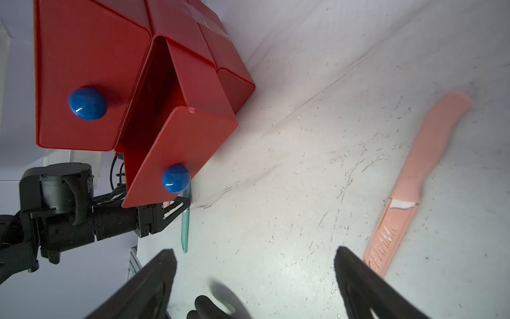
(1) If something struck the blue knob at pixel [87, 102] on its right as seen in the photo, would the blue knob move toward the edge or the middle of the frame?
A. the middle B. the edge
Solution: B. the edge
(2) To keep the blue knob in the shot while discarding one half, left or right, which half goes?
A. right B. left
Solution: A. right
